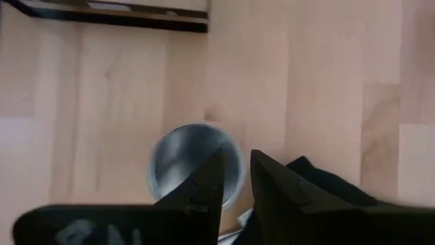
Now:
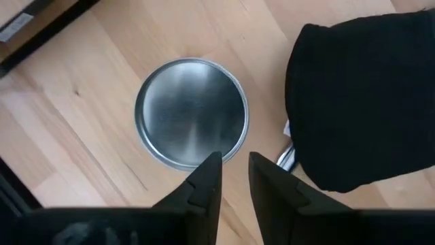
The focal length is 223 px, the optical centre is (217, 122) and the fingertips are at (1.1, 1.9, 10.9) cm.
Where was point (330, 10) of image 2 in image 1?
[320, 153]
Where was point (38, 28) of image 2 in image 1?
[121, 14]
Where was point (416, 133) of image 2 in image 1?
out of view
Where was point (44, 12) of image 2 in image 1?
[138, 12]
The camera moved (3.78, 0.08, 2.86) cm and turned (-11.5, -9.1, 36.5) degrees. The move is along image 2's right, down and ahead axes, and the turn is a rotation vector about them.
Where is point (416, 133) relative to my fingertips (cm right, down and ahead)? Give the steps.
Match in image 1: out of view, so can't triangulate
Depth ≈ 19.6 cm
Right of the camera ≈ 17.8 cm
Down from the camera ≈ 1.0 cm
Offset = (right, down, depth) - fingertips = (17.8, 1.0, 19.6) - (1.1, 1.9, 10.9) = (16.7, -0.9, 8.7) cm
Between the fingers? no
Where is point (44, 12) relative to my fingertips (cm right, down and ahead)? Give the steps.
Match in image 1: (138, 12)
Lens distortion: small
With the camera's turn undone = (138, 12) rotated by (11.5, 9.1, -36.5) degrees = (104, 26)
Parallax in x = 104 - 44 = 60 px
Pixels from centre = 104 - 217 = -113 px
Depth = (focal length * move right - pixels from centre * move ahead) / parallax = (223 * 3.78 - (-113) * 2.86) / 60 = (842.94 - (-323.18)) / 60 = 1166.12 / 60 = 19.4 cm
Right of the camera ≈ -15.2 cm
Down from the camera ≈ -9.7 cm
Offset = (right, down, depth) - fingertips = (-15.2, -9.7, 19.4) - (1.1, 1.9, 10.9) = (-16.3, -11.6, 8.5) cm
Between the fingers? no
